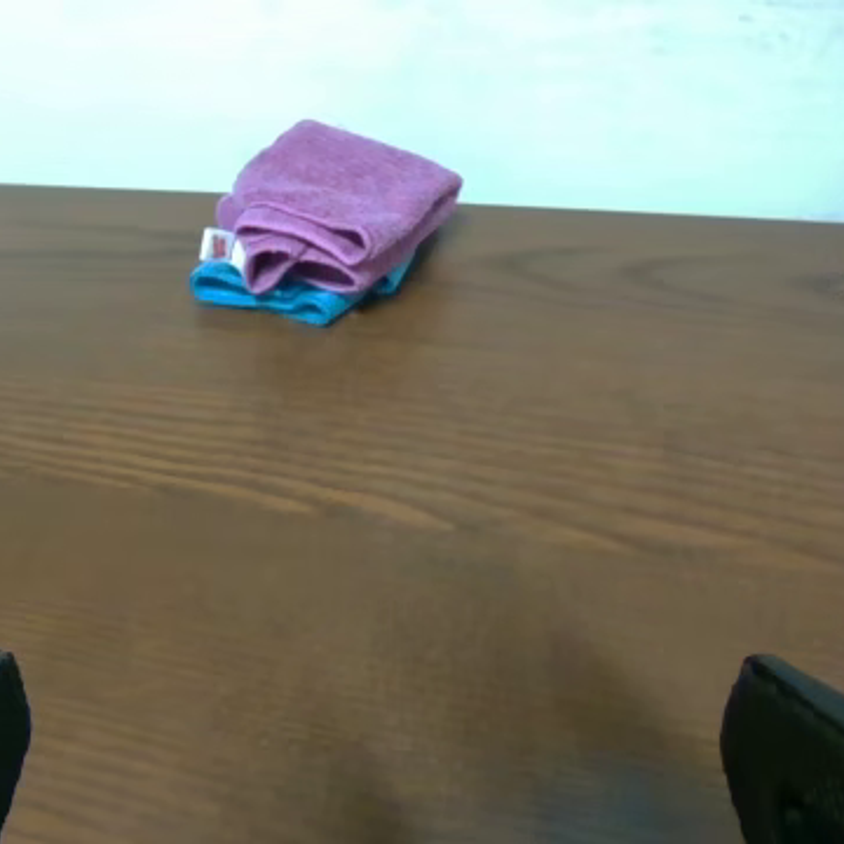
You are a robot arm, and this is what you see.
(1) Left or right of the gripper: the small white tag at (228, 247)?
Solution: left
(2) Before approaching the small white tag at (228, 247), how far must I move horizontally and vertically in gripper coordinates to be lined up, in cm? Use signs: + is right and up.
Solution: -8.4, -3.4
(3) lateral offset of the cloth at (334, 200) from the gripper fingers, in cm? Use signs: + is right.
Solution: -2.1
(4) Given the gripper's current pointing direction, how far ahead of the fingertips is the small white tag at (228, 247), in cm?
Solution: 38.3
